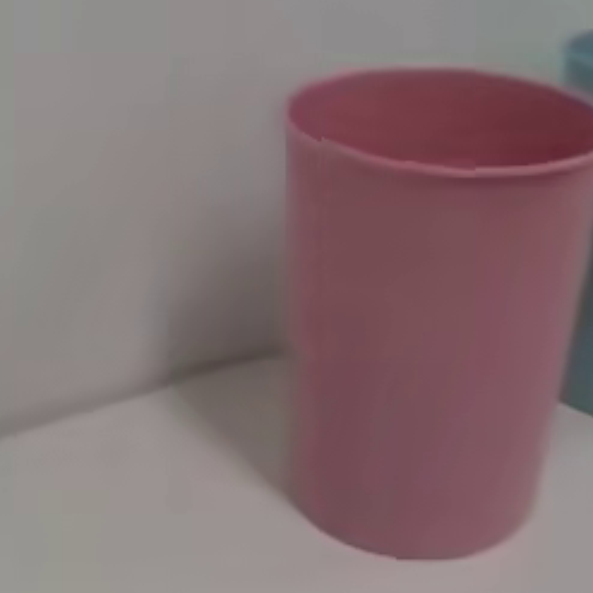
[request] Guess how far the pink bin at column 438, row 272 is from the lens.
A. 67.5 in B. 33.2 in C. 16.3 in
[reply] C
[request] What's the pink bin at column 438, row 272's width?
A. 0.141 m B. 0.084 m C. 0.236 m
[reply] A
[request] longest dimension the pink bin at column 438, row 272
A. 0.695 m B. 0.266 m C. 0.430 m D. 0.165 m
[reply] B
